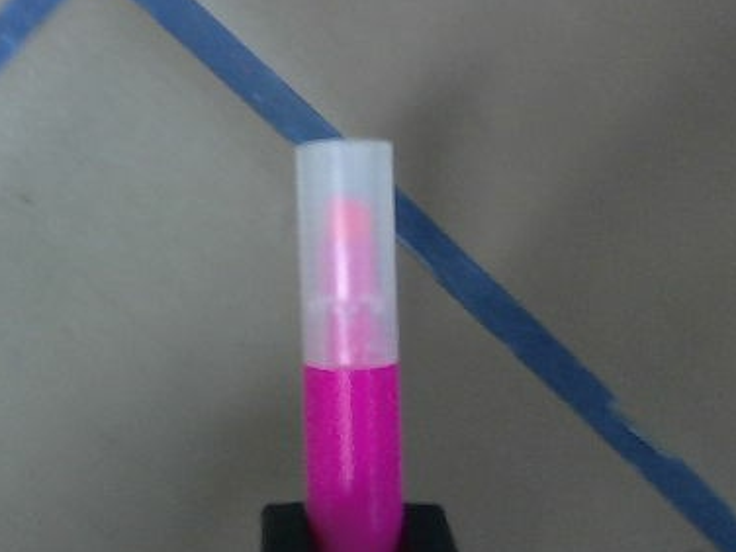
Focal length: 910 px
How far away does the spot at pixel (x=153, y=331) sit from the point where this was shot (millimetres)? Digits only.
223

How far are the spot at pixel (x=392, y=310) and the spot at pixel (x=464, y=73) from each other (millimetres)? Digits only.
90

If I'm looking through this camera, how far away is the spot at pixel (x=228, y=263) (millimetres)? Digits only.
222

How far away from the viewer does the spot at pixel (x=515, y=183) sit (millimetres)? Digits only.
226

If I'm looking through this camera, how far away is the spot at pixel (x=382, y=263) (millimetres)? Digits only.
150

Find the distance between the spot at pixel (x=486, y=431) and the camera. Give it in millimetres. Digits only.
238

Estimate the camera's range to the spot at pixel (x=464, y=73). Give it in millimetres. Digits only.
220

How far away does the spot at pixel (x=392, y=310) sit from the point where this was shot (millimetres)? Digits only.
151

